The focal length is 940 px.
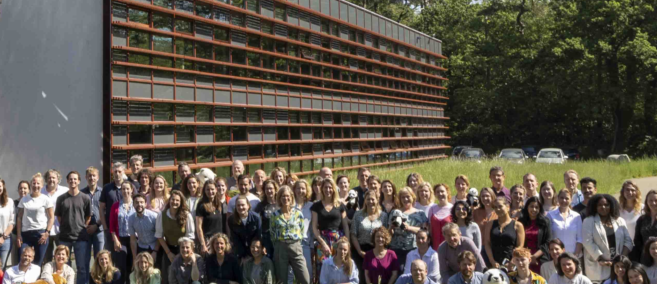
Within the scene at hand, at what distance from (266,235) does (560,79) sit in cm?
4387

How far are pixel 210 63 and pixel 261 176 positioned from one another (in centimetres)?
1039

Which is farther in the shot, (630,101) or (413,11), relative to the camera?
(413,11)

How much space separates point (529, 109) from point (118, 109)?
1760 inches

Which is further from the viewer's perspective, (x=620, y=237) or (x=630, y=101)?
(x=630, y=101)

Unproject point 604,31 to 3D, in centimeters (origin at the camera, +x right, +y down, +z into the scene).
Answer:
(1343, -540, 5021)

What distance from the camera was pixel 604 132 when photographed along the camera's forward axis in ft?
189

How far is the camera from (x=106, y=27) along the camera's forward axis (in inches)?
681

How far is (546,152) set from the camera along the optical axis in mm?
47055

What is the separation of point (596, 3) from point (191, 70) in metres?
33.7

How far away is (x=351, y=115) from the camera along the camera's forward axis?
32196 mm

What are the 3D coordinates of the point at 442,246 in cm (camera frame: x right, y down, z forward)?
(115, 109, 997)

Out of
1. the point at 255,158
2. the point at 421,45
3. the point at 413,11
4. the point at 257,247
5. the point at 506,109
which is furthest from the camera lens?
the point at 413,11

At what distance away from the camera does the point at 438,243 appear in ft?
34.4

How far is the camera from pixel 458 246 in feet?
31.8

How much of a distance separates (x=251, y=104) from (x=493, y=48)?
40.1 metres

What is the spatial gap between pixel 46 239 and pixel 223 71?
11663 mm

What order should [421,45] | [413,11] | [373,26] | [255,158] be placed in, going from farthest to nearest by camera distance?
1. [413,11]
2. [421,45]
3. [373,26]
4. [255,158]

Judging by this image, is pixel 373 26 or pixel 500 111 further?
pixel 500 111

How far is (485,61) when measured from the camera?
60836 mm

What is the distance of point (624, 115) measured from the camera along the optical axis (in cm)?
5374

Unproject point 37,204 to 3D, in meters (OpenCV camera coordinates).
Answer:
(-3.33, 0.70, 10.46)

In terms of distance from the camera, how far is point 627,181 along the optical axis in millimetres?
10153
